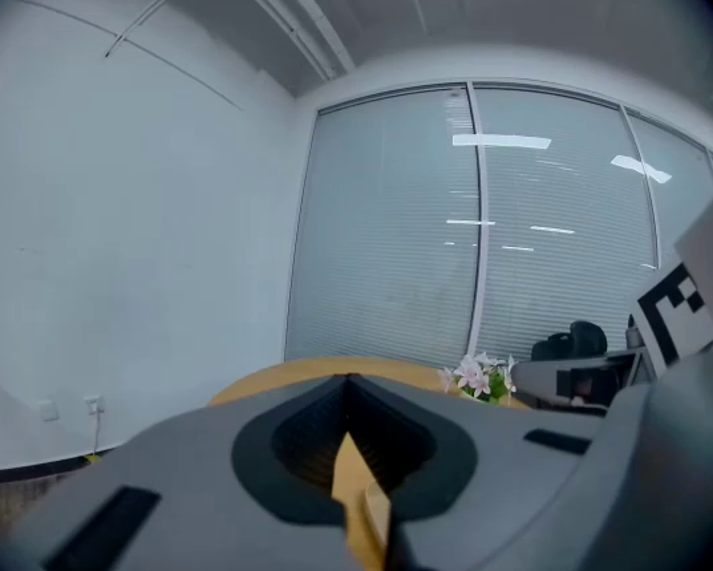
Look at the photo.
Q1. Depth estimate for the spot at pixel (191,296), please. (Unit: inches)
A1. About 31.3 in from the camera.

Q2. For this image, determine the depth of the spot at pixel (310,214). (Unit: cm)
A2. Looks like 116.4 cm.

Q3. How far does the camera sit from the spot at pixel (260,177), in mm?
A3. The spot at pixel (260,177) sits about 1088 mm away.

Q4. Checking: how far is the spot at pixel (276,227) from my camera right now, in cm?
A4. Close to 123.8 cm.

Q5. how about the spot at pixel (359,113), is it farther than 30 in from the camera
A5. Yes.

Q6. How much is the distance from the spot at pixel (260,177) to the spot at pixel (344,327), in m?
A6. Somewhere around 1.061 m.

